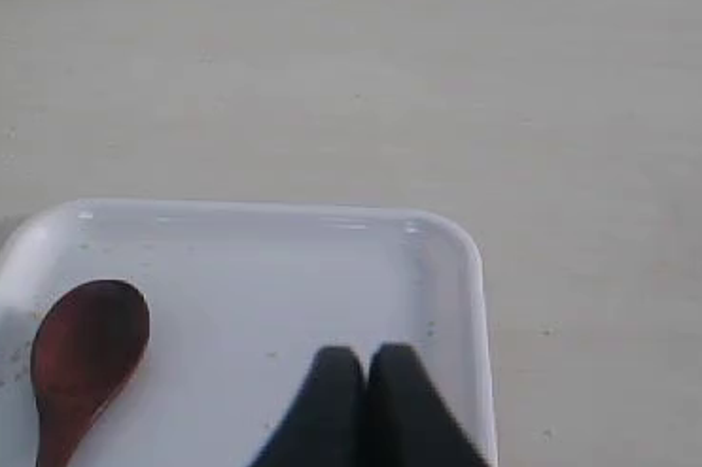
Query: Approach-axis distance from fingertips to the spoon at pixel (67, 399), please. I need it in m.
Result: approximately 0.169 metres
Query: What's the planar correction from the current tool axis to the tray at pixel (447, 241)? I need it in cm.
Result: 3.3 centimetres right / 9.9 centimetres down
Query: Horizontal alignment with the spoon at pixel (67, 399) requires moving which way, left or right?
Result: left
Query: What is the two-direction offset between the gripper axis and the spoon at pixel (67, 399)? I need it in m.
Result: 0.103 metres left / 0.115 metres down
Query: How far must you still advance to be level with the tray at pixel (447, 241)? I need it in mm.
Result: approximately 258 millimetres
